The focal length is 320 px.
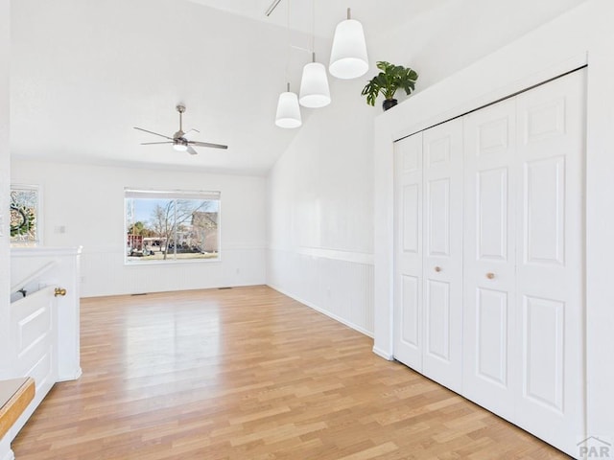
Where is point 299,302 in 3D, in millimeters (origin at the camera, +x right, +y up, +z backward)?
(-132, -1326, -5918)

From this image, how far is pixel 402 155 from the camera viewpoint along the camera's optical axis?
3158 millimetres

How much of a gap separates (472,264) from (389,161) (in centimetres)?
133

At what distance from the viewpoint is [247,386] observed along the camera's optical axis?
8.97 feet

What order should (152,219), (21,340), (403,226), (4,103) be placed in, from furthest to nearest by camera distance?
(152,219) → (403,226) → (21,340) → (4,103)

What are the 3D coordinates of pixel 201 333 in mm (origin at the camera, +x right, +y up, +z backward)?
(-1348, -1336, -4148)

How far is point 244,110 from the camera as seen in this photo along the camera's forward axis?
530 centimetres

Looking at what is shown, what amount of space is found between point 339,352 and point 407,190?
187cm

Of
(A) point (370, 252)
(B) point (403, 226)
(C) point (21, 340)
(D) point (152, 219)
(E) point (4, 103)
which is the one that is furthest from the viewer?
(D) point (152, 219)

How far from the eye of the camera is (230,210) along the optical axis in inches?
302

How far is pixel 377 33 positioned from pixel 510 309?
334cm

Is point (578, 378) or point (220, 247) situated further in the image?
point (220, 247)

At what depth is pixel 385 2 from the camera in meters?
3.33

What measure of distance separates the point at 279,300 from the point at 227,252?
2.19 metres

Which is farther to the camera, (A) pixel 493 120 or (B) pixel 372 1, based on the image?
(B) pixel 372 1

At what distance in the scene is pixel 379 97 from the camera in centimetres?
377

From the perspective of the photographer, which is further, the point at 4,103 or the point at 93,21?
the point at 93,21

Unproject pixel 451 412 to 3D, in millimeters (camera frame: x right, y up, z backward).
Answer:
(1042, -1319, -2332)

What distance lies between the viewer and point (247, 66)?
450 cm

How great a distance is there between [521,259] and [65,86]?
556 centimetres

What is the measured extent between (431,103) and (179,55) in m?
3.20

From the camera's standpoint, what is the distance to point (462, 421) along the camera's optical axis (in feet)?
7.30

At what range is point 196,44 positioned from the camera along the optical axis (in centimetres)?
404
